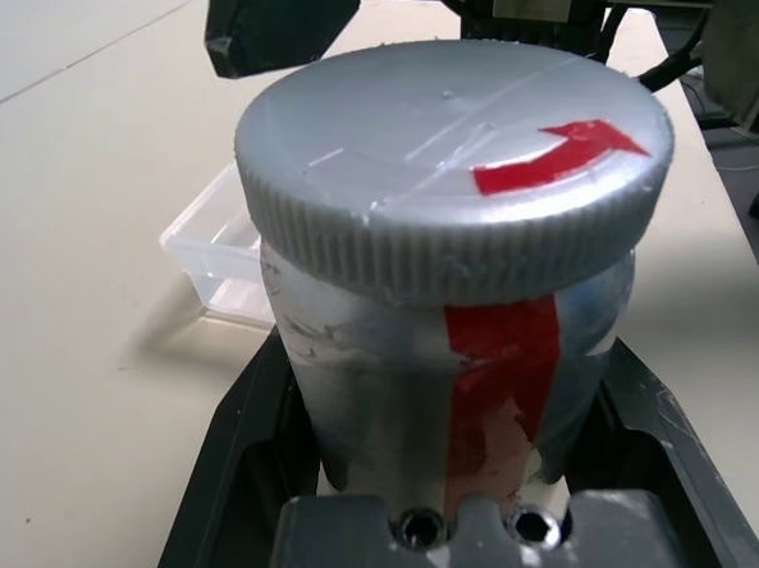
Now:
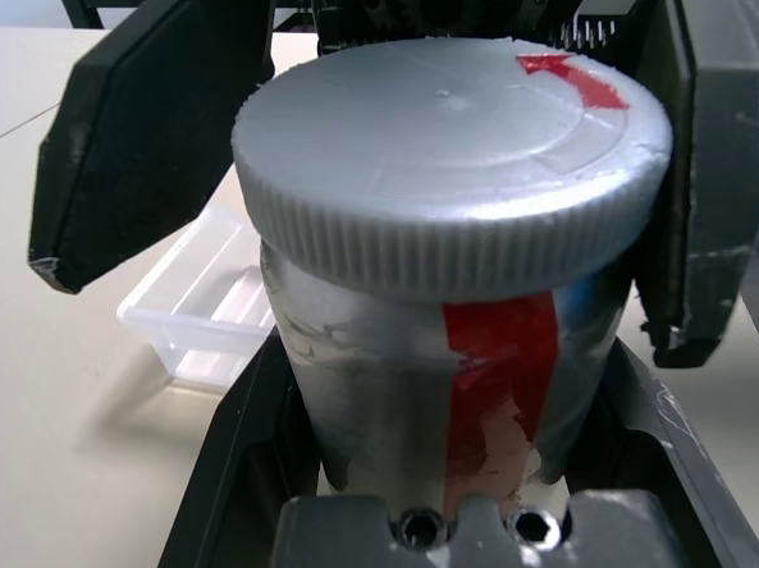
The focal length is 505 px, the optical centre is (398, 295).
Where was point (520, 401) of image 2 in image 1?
on the gripper
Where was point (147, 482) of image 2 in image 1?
[184, 402]
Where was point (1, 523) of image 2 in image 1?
[50, 430]
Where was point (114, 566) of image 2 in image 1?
[155, 472]
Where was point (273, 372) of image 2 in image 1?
on the gripper
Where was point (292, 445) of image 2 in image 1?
on the gripper
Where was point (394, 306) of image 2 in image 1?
on the gripper
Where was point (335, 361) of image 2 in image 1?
on the gripper
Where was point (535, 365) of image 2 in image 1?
on the gripper
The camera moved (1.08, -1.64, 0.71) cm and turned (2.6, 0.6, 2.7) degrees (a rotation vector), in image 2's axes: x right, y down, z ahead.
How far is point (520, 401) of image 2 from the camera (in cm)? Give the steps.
Same point in image 1: it moves with the camera, so can't triangulate
Estimated depth ~ 7.3 cm
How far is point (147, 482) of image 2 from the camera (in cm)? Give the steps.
Same point in image 1: (184, 402)
Lens distortion: small
Corrected for the turn = (184, 402) rotated by (-2.6, -0.6, -2.7) degrees = (181, 437)
Disparity in y = 437 - 482 = -45 px
Pixels from centre = 437 - 295 = 142 px
Depth = (focal length * move down - pixels from centre * move ahead) / disparity = (505 * (-1.64) - 142 * 0.71) / (-45) = (-828.2 - 100.82) / (-45) = -929.02 / (-45) = 20.6 cm
